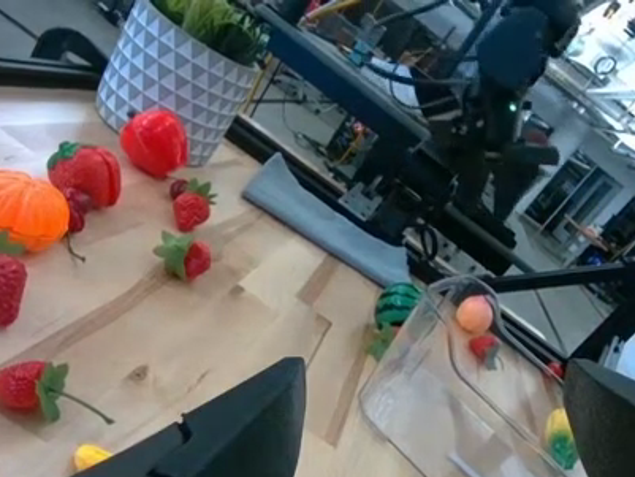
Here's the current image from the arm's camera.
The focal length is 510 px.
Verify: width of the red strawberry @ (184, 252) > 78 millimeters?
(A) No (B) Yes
(A)
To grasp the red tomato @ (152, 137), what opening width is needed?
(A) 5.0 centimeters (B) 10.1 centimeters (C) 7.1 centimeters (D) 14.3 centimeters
(A)
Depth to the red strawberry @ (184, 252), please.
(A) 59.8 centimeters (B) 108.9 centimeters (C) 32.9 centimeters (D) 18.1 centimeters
(C)
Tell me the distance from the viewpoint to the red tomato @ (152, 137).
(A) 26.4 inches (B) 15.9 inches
(B)
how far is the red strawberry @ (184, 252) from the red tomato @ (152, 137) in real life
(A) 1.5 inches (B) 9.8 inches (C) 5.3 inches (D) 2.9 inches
(C)
